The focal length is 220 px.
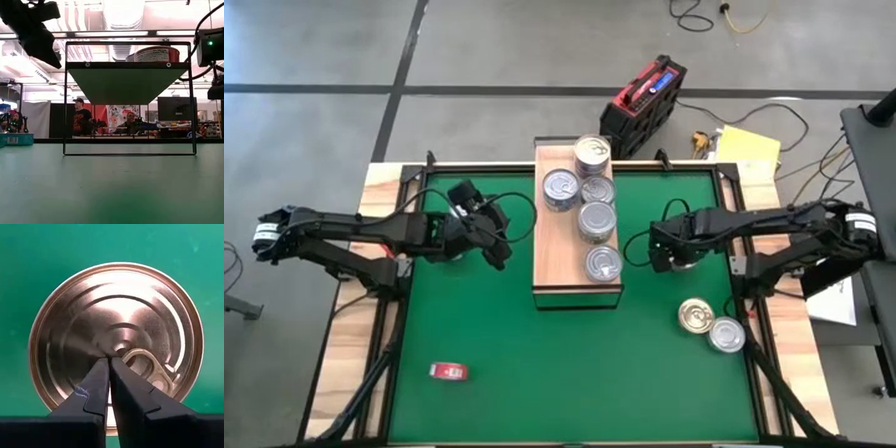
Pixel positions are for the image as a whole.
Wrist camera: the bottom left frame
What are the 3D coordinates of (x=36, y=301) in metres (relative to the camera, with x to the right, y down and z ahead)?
(-0.046, -0.021, 0.129)

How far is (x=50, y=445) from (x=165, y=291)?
4.27 inches

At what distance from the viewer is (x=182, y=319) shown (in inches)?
5.18

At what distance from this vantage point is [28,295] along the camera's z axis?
12.7cm

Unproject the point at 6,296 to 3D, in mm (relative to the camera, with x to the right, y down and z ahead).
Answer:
(-63, -24, 125)

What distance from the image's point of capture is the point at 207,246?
0.470ft

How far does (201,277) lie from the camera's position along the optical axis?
147 millimetres

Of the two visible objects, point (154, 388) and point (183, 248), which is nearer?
point (154, 388)

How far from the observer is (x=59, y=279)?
0.423 feet

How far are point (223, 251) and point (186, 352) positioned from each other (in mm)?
71

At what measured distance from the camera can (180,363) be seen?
0.451 ft

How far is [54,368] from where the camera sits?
123 mm

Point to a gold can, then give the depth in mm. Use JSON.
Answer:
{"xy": [117, 346], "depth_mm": 125}

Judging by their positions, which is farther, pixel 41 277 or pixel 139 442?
pixel 41 277

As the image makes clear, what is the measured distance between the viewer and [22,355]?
0.134m

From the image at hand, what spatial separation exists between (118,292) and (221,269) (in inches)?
2.98

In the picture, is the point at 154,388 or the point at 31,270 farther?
the point at 31,270
